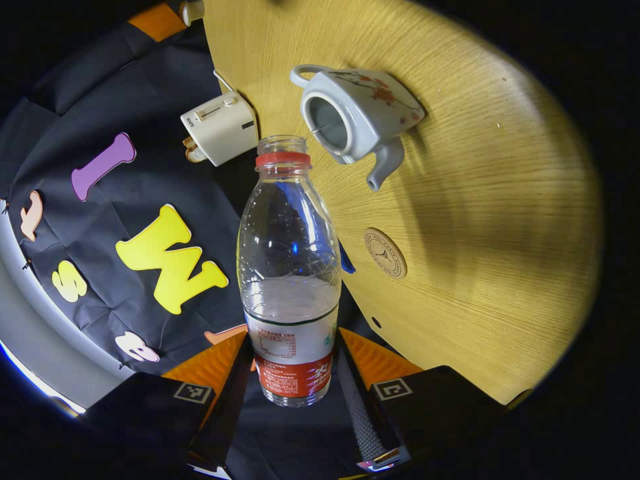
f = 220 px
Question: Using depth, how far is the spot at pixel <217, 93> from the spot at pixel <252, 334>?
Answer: 0.79 meters

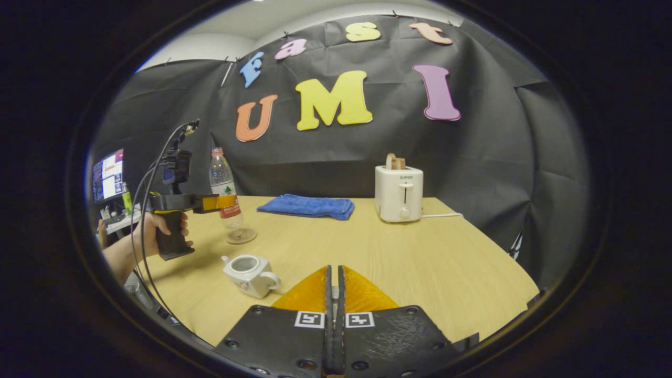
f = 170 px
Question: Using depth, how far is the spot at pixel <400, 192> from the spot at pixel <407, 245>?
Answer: 0.16 meters

